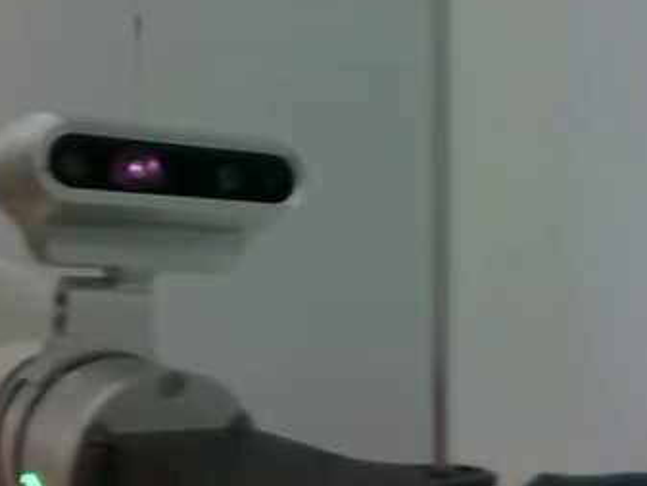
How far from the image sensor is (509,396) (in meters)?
1.179

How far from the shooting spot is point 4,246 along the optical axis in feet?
4.320

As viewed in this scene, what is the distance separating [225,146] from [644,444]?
64.2cm

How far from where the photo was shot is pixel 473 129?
123.0cm

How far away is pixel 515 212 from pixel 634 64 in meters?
0.284

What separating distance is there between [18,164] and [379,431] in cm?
109.1

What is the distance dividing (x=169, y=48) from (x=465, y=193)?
0.371 m

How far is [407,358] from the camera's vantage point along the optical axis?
1374 mm

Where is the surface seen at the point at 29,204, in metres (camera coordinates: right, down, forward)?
(-0.084, -0.011, 0.336)

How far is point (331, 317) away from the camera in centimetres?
136.0

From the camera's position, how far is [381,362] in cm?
137.2

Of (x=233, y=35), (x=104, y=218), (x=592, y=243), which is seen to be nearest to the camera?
(x=104, y=218)

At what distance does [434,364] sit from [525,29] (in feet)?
1.490

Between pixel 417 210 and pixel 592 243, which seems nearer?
pixel 592 243

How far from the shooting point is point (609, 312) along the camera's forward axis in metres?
0.940

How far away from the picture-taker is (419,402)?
4.533 feet

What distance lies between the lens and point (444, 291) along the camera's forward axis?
4.473ft

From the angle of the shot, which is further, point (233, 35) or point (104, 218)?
point (233, 35)

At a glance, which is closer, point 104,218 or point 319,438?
point 104,218

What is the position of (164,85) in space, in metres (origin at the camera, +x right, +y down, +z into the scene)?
(-0.180, -0.179, 1.318)

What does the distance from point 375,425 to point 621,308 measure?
1.704 ft

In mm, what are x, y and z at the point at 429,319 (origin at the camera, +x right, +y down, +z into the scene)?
(125, 91, 1369)

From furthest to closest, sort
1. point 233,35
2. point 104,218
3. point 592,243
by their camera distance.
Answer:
point 233,35 → point 592,243 → point 104,218
